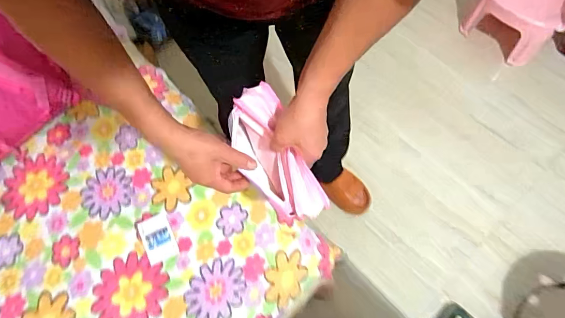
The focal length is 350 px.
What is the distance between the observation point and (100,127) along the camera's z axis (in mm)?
788

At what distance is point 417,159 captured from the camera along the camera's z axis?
131.1 cm

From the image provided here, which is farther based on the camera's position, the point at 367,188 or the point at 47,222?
the point at 367,188

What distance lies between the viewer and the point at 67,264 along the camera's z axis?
66.3 cm

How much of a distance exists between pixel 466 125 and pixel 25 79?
137.2 centimetres

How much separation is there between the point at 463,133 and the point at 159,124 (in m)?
1.239

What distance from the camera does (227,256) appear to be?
0.680 m

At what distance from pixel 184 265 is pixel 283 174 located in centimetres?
31.4

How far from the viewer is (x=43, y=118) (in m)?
0.746

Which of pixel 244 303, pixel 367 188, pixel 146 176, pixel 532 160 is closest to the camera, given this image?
pixel 244 303

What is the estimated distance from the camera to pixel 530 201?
1211 mm

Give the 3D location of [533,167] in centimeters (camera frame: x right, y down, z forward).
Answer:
(89.5, 3.0, 126.5)

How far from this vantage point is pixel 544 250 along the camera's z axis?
3.590 feet

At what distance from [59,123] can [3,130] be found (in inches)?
3.95

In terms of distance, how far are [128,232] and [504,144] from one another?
1.293 meters

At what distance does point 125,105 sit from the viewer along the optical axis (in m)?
0.399

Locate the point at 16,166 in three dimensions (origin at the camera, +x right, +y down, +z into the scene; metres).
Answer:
(-0.558, 0.016, 0.742)

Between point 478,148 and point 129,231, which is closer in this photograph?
point 129,231

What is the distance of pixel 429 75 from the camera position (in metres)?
1.403

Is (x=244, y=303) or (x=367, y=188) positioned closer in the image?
(x=244, y=303)

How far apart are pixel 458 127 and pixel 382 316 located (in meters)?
0.769

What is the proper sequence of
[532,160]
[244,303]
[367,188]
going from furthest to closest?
[532,160] → [367,188] → [244,303]

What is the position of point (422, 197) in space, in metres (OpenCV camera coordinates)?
(0.494, 0.134, 1.247)
